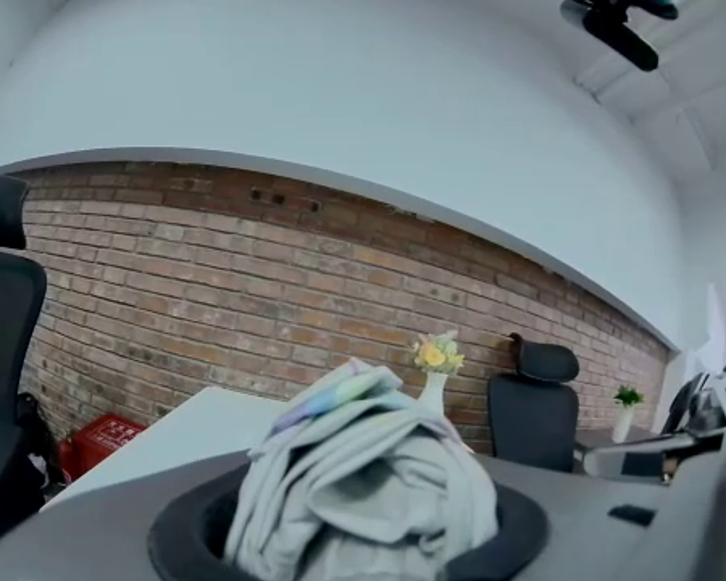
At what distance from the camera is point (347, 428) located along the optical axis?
67mm

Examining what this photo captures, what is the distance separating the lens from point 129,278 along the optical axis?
2.072ft

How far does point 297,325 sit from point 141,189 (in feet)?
2.523

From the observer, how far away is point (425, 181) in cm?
70.8

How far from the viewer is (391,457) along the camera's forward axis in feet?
0.218

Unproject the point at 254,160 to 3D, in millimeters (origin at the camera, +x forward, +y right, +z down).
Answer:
(646, -310, -388)

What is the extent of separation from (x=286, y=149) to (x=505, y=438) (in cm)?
108.6

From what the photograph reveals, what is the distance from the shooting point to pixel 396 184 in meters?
0.688

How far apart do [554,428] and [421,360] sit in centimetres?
64.9

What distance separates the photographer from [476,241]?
887 mm

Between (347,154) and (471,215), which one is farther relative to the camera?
(471,215)

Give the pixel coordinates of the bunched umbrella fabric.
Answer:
(365, 480)

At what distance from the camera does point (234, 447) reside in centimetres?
38.1

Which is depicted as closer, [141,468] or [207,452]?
[141,468]

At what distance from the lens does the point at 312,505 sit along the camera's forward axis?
0.183 feet

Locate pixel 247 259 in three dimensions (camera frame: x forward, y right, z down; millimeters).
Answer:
(720, -358, -105)

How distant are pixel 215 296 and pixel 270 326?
7.94 inches

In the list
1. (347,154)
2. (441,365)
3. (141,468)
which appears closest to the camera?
(141,468)
